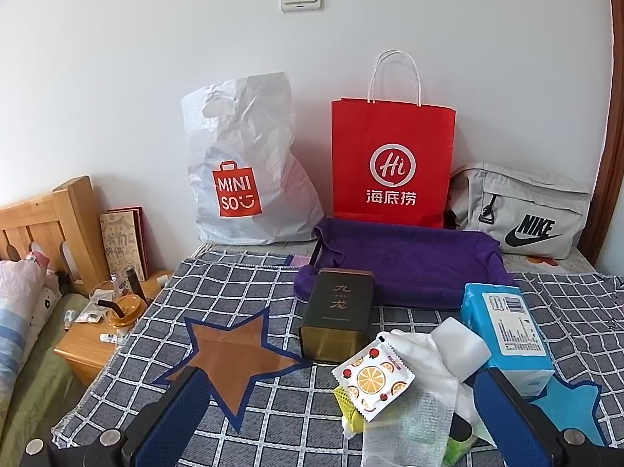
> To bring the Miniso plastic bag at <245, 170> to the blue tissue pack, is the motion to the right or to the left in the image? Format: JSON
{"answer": "right"}
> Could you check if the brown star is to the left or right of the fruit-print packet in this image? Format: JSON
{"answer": "left"}
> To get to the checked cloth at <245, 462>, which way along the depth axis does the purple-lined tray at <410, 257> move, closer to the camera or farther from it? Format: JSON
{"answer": "closer"}
